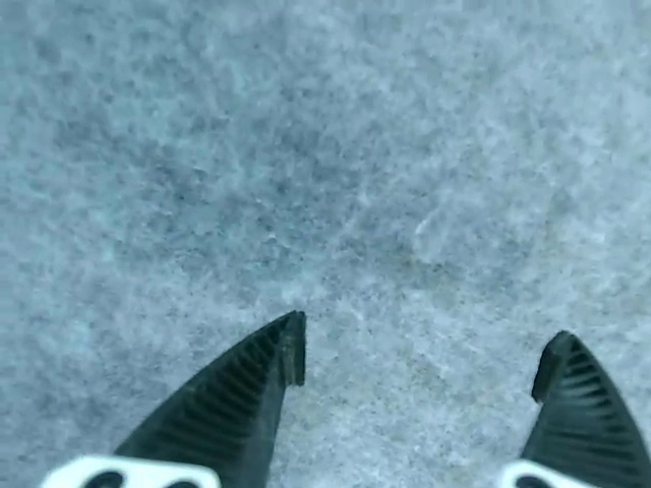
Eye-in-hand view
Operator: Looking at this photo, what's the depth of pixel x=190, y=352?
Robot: 0.126m.
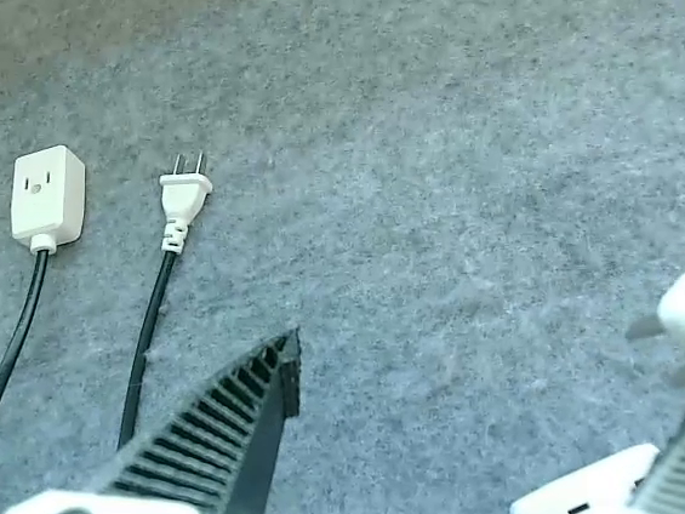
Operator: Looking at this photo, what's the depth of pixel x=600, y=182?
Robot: 0.234m.
